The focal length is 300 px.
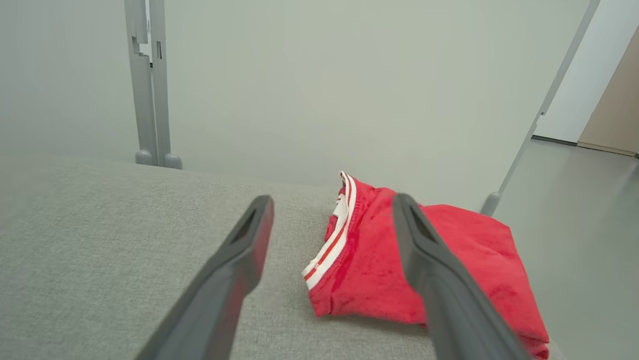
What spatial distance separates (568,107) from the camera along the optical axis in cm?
285.3

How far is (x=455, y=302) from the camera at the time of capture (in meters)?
0.07

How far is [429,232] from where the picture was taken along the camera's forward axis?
8.8 cm

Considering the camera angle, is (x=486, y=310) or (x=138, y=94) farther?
(x=138, y=94)

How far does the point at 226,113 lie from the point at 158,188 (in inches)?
15.31

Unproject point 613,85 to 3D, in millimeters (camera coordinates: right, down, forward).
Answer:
(2815, -901, 2732)

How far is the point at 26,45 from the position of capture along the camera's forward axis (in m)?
0.61

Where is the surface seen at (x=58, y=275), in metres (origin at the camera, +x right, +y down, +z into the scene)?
(-0.215, 0.079, 0.240)

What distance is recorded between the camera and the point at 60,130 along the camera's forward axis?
708 millimetres

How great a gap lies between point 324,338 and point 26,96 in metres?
0.86

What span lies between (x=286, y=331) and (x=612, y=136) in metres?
4.20

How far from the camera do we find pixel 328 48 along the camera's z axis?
26.86 inches

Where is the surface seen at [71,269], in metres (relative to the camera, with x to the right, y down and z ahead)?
(-0.210, 0.076, 0.247)

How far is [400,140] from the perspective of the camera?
31.97 inches

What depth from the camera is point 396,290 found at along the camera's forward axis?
10.11 inches

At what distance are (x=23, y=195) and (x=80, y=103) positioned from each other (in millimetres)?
478

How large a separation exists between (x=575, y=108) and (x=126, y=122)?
372.8 centimetres

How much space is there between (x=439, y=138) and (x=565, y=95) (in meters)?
2.86

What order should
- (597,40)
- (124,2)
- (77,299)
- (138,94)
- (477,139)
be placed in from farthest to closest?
(597,40)
(477,139)
(138,94)
(124,2)
(77,299)

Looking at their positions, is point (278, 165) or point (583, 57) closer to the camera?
point (278, 165)

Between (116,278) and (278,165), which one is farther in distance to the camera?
(278,165)

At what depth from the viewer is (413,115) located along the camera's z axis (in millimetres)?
781

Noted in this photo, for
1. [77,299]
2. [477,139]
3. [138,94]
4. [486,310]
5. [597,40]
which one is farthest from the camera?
[597,40]
